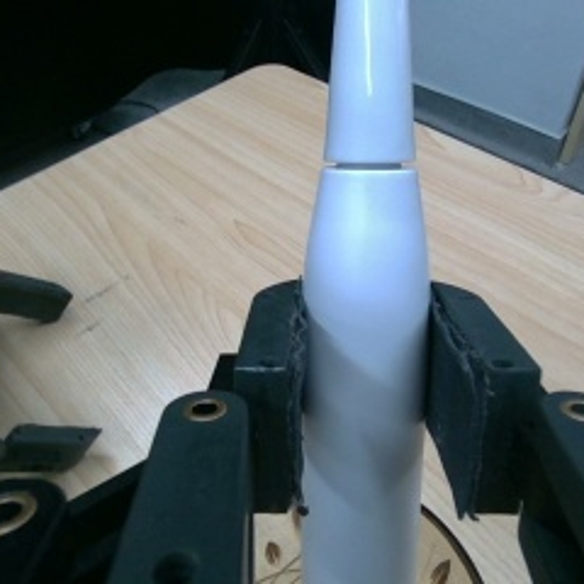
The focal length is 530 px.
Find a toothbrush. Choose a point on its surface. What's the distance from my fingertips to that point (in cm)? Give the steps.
Where the fingertips would meet: at (359, 332), depth ≈ 11.2 cm
Toothbrush: at (366, 264), depth ≈ 8.8 cm
Forward = object depth - fingertip depth = 8.8 - 11.2 = -2.4 cm
Right of the fingertips ≈ -0.1 cm
Down from the fingertips ≈ -1.3 cm
Straight-line distance = √(forward² + right² + down²) = √((-2.4)² + (-0.1)² + (-1.3)²) = 2.7 cm
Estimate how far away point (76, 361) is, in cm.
28.5
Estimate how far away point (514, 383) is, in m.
0.074
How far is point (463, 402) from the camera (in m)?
0.080
